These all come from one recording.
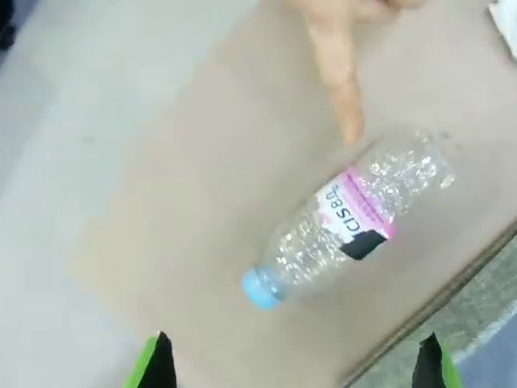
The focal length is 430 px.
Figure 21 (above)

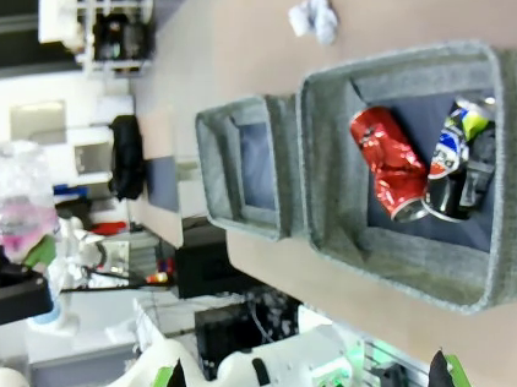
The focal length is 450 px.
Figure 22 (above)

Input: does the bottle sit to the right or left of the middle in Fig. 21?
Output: right
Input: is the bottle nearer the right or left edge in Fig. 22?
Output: left
